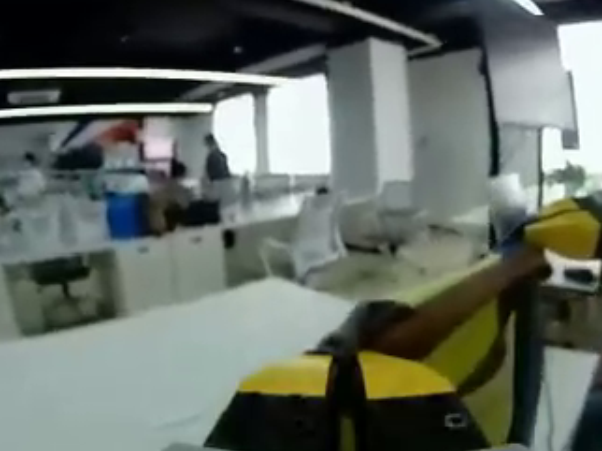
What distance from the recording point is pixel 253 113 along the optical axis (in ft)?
20.197

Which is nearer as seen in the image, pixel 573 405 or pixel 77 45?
pixel 573 405

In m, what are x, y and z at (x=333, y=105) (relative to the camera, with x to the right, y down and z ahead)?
(0.410, -1.538, 4.946)

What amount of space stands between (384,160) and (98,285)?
341.8cm

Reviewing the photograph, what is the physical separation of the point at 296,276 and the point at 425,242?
290.9 cm

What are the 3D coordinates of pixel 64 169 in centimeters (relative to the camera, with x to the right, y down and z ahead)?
(-417.6, -86.0, 603.1)

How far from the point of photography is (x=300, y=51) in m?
5.329

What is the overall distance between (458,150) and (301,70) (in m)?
2.640

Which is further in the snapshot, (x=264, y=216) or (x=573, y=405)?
(x=264, y=216)

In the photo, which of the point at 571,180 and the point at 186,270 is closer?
the point at 186,270

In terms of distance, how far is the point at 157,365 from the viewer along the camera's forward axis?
0.897m

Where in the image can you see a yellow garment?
(485, 349)

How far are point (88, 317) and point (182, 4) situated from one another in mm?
3029

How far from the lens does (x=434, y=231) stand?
18.218 feet

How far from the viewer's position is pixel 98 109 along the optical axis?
6.200m

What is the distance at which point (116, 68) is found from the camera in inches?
188.87

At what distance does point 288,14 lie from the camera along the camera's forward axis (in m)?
3.924

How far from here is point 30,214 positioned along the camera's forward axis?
205.4cm
